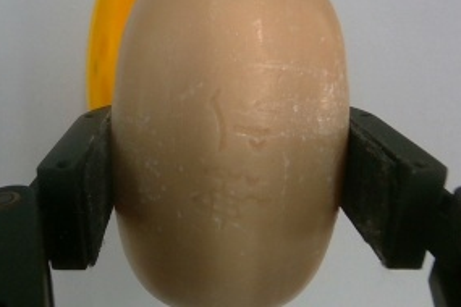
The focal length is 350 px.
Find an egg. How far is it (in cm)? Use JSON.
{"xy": [230, 104], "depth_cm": 6.5}
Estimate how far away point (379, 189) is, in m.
0.07
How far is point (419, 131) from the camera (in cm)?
18.9
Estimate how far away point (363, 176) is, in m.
0.07
